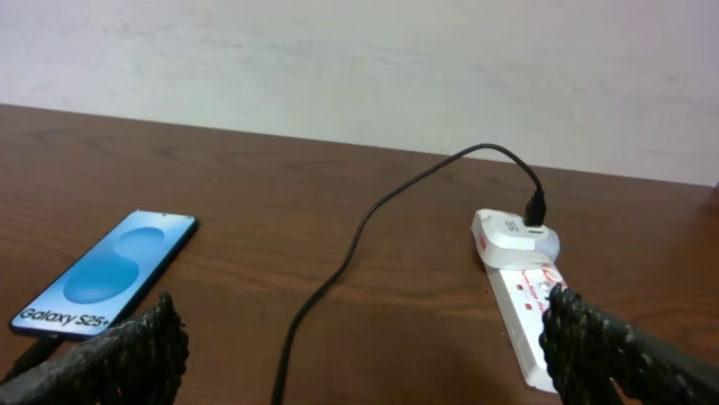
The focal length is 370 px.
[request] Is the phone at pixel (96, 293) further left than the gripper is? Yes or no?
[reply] yes
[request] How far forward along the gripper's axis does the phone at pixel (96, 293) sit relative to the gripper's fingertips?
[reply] About 15.9 cm.
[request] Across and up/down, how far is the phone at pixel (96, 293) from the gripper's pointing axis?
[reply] Left: 20.9 cm, down: 11.6 cm.
